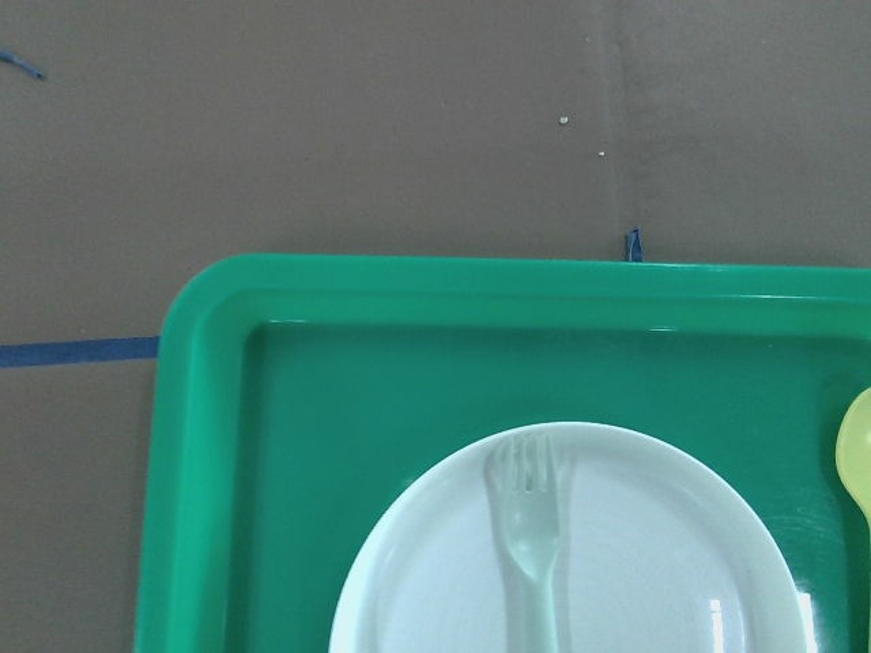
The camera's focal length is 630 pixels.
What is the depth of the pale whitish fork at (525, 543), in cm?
26.7
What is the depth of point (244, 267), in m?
0.247
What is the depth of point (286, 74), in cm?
29.2
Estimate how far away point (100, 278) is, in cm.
28.2
